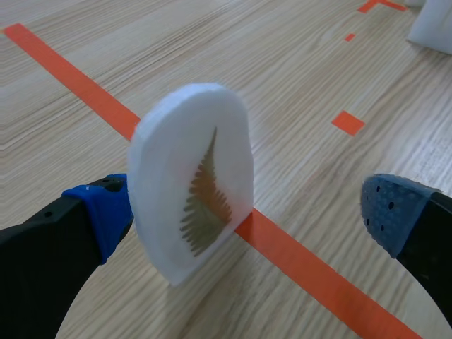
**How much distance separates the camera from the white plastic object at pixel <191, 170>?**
Approx. 100 millimetres

